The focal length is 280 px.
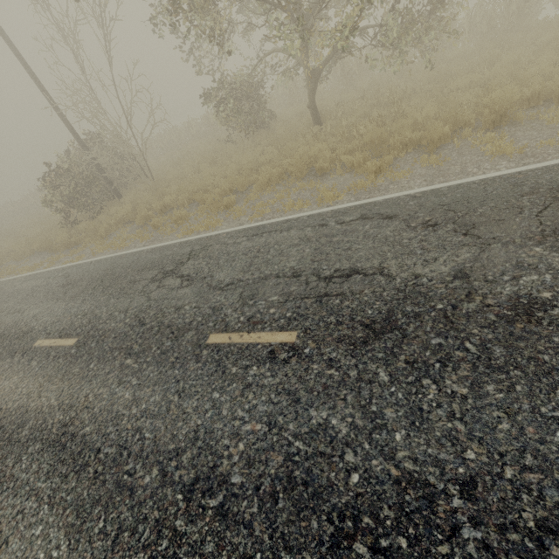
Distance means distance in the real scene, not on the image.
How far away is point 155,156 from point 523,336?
26.8 metres

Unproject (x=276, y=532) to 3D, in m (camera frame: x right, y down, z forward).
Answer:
(-0.03, 2.18, 2.41)

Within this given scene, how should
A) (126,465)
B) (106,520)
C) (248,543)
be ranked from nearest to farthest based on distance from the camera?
1. (248,543)
2. (106,520)
3. (126,465)

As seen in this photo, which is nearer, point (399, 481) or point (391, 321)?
point (399, 481)

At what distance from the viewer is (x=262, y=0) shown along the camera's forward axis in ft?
27.0

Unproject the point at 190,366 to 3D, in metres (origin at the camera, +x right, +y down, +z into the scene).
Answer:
(-1.32, 1.29, 4.16)

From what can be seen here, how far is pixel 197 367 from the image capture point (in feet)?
13.4

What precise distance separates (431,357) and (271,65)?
45.4ft

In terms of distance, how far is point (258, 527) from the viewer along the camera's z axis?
2477mm

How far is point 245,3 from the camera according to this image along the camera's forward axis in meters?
12.4

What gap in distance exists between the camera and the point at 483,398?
2545 mm

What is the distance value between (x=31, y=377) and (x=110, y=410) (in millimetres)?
2766

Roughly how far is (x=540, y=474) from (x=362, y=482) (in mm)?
1308

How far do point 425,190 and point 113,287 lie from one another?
7.63 meters

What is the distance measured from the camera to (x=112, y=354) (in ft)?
16.7

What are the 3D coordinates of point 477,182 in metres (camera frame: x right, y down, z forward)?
(3.62, -1.78, 5.12)

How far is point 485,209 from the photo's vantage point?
4434mm

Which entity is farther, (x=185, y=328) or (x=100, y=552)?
(x=185, y=328)

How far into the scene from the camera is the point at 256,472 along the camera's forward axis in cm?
279

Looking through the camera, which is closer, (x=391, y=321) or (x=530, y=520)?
(x=530, y=520)

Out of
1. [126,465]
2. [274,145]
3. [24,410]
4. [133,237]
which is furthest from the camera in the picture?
[274,145]

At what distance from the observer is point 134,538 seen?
110 inches
